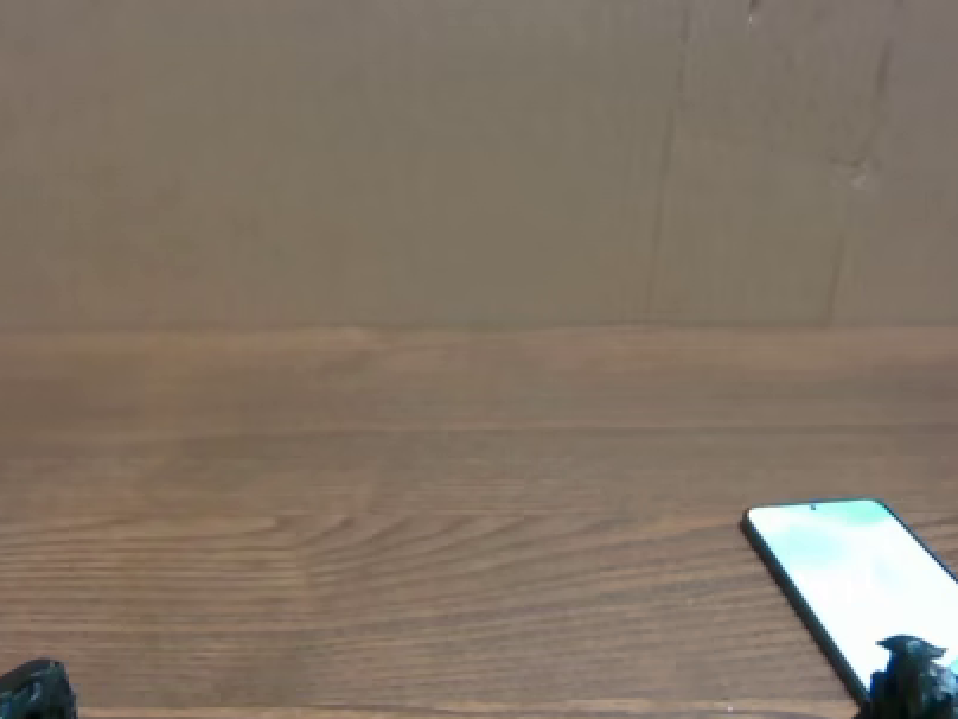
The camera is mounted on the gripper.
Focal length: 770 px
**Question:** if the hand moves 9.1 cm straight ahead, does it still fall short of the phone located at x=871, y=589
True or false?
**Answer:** True.

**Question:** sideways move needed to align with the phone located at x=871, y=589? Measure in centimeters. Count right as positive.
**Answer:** 18.7

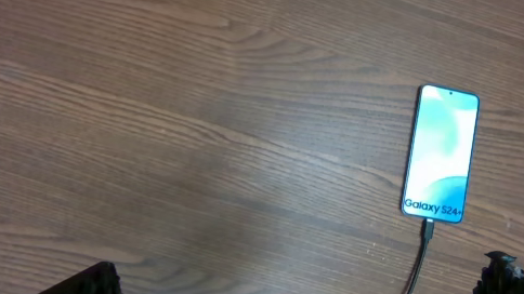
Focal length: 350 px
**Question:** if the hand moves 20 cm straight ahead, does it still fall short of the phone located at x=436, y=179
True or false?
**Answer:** True.

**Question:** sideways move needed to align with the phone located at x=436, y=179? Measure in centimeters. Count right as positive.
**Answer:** 17.2

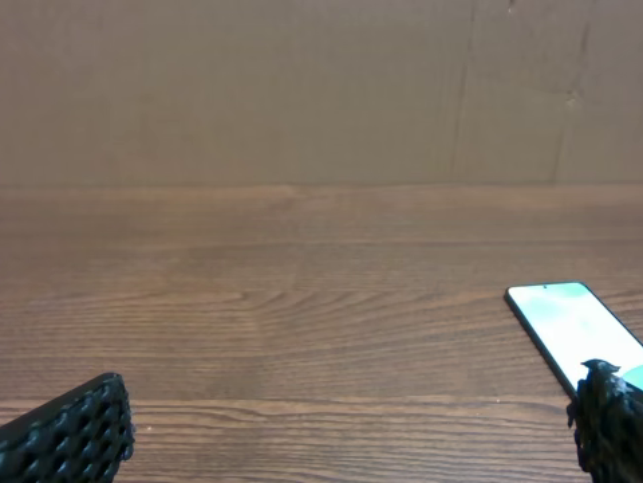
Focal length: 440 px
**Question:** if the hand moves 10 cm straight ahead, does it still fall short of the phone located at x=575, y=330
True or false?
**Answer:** True.

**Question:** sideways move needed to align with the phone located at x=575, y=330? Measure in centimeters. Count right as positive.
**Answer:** 18.6

